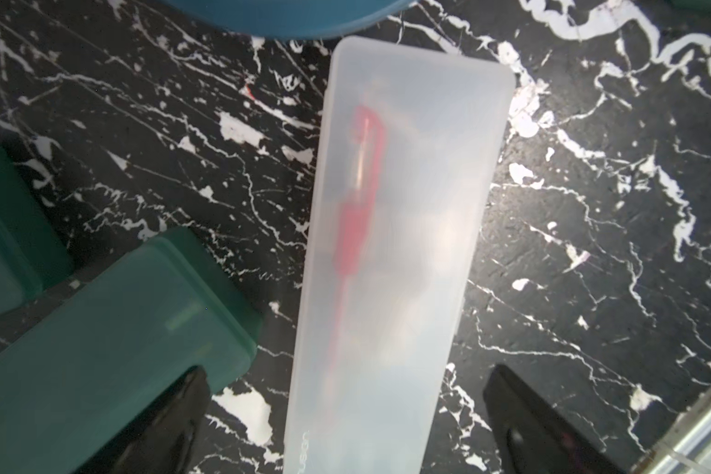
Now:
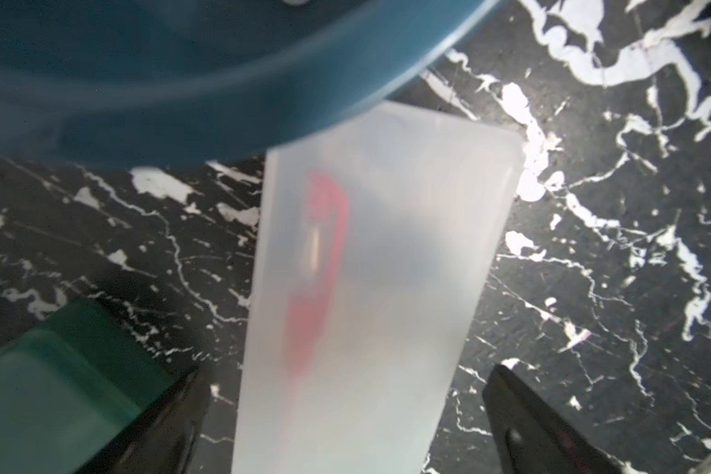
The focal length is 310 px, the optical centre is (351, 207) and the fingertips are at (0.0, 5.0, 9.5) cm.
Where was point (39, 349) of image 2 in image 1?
[160, 247]
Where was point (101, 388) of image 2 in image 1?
[201, 286]
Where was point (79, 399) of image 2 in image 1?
[188, 289]
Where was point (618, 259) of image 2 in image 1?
[608, 186]
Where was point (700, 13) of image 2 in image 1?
out of view
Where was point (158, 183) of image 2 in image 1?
[239, 131]
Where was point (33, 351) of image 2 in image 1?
[157, 248]
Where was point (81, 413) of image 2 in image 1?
[189, 301]
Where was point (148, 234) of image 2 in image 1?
[230, 172]
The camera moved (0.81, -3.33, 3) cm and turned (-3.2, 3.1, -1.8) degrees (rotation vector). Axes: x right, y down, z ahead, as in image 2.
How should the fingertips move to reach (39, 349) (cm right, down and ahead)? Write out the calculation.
Match in image 1: (160, 247)
Lens distortion: small
Corrected for the turn = (160, 247) rotated by (3.2, -3.1, 1.8) degrees = (136, 224)
Shift in y = 224 - 349 = -125 px
Pixels from centre = 224 - 207 = 17 px
Depth = (focal length * move down - pixels from centre * move ahead) / shift = (310 * (-3.33) - 17 * 3) / (-125) = (-1032.3 - 51) / (-125) = -1083.3 / (-125) = 8.7 cm
Right of the camera: about -8.8 cm
Down from the camera: about 3.7 cm
From the fingertips = (right, down, depth) - fingertips = (-8.8, 3.7, 8.7) - (0.0, 5.0, 9.5) = (-8.8, -1.3, -0.8) cm
Between the fingers? no
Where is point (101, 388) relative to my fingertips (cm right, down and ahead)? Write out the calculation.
Match in image 1: (201, 286)
Lens distortion: small
Corrected for the turn = (201, 286) rotated by (3.2, -3.1, 1.8) degrees = (180, 265)
Shift in y = 265 - 388 = -123 px
Pixels from centre = 265 - 207 = 58 px
Depth = (focal length * move down - pixels from centre * move ahead) / shift = (310 * (-3.33) - 58 * 3) / (-123) = (-1032.3 - 174) / (-123) = -1206.3 / (-123) = 9.8 cm
Right of the camera: about -7.9 cm
Down from the camera: about 5.4 cm
From the fingertips = (right, down, depth) - fingertips = (-7.9, 5.4, 9.8) - (0.0, 5.0, 9.5) = (-7.9, 0.4, 0.3) cm
Between the fingers? no
